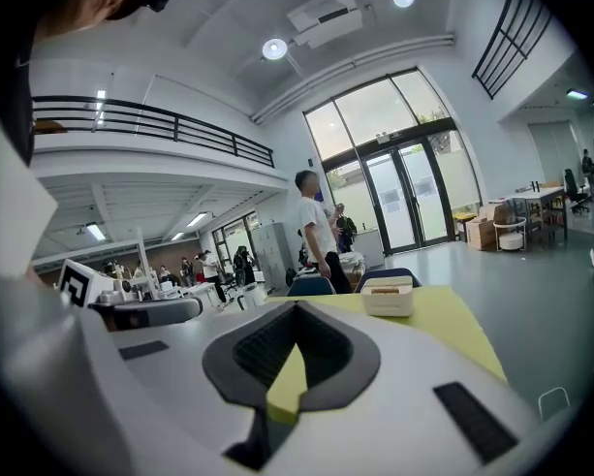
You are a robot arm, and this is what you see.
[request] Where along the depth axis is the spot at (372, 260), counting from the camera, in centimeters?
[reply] around 289.1cm
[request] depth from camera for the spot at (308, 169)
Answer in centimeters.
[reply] around 354.0cm
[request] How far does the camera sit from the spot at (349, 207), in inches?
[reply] around 135.9in
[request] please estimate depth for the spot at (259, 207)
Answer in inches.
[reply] around 178.6in
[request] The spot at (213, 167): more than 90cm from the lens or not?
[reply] yes
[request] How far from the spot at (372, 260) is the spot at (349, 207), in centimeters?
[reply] around 138.1cm
